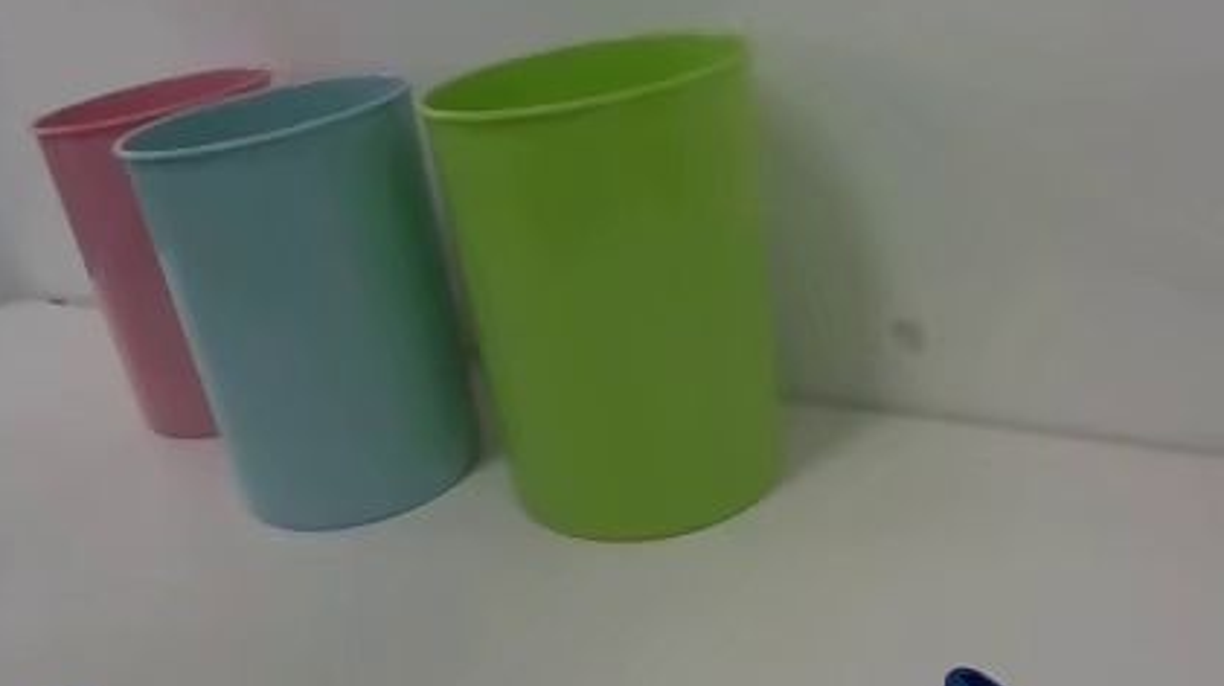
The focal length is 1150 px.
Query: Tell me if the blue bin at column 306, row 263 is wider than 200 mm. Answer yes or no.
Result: No
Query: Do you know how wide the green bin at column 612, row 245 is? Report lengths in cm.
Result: 13.4 cm
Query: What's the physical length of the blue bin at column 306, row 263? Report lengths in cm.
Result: 25.1 cm
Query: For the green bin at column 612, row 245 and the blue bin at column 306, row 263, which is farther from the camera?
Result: The blue bin
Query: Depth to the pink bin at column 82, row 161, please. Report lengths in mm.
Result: 687 mm
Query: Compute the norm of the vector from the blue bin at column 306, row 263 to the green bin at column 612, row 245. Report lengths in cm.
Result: 16.0 cm
